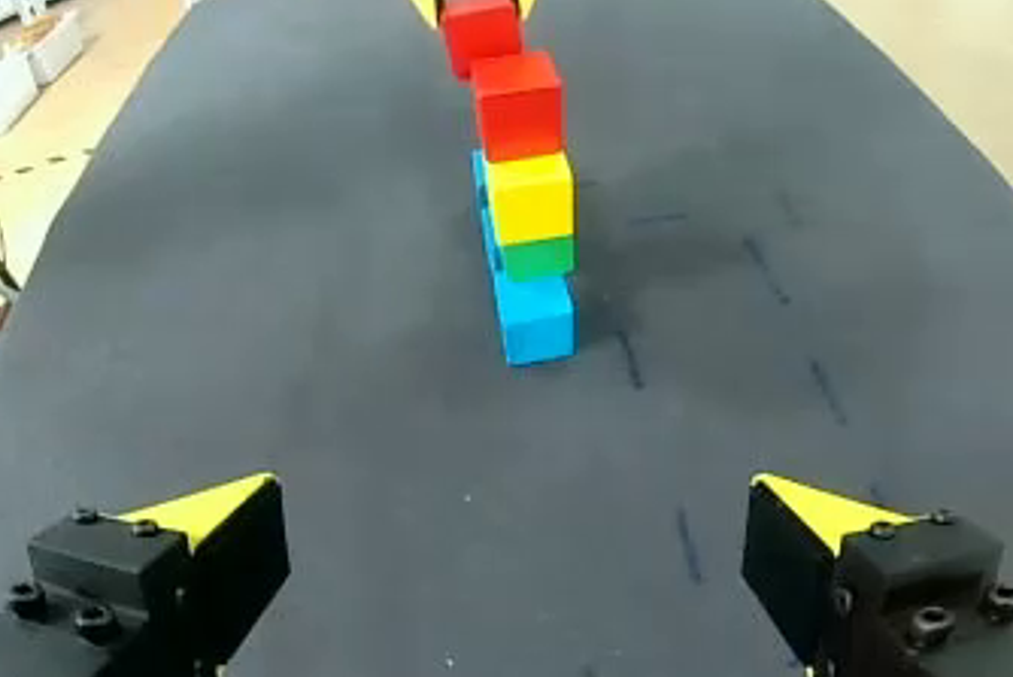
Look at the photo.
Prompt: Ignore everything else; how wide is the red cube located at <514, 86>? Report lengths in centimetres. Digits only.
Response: 3.0

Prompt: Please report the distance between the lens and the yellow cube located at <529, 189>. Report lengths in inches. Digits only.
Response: 9.2

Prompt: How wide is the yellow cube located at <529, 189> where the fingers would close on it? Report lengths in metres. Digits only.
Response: 0.029

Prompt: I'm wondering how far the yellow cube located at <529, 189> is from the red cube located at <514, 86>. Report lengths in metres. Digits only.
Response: 0.038

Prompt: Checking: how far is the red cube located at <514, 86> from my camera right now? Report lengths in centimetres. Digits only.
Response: 22.1

